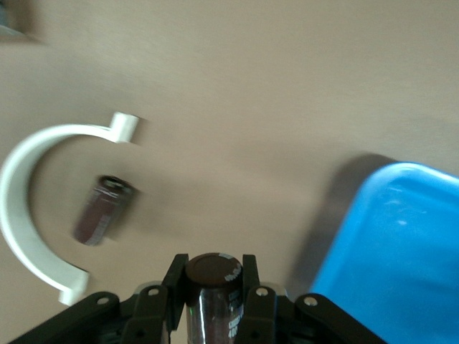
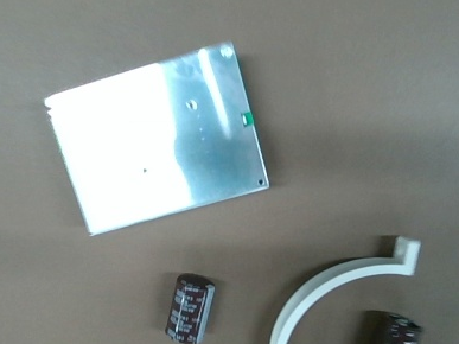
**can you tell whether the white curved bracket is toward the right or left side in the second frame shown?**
Right

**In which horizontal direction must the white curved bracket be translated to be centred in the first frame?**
Right

